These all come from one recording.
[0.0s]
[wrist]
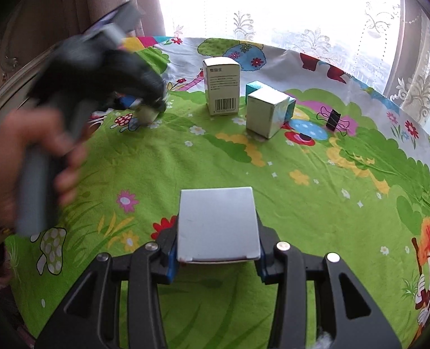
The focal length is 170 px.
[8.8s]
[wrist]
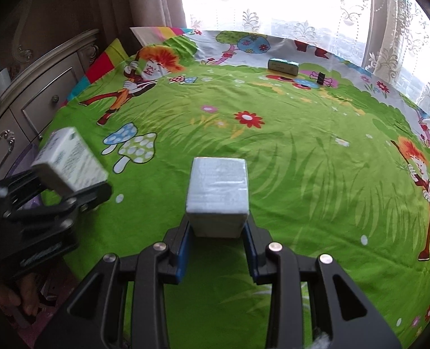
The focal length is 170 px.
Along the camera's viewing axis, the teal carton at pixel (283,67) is 307 mm out.
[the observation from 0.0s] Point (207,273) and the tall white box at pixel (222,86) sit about 192 mm from each other.
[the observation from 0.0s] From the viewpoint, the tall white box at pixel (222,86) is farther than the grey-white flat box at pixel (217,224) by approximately 104 mm.
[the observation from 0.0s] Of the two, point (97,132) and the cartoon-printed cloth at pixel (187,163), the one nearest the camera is the cartoon-printed cloth at pixel (187,163).
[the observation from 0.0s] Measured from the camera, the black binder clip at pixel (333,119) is 188 mm away.
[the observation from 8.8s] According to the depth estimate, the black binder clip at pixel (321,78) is 277 mm from the camera.
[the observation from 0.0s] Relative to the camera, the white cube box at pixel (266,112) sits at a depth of 165 mm.
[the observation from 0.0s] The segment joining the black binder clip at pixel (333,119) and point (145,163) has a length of 246 mm.
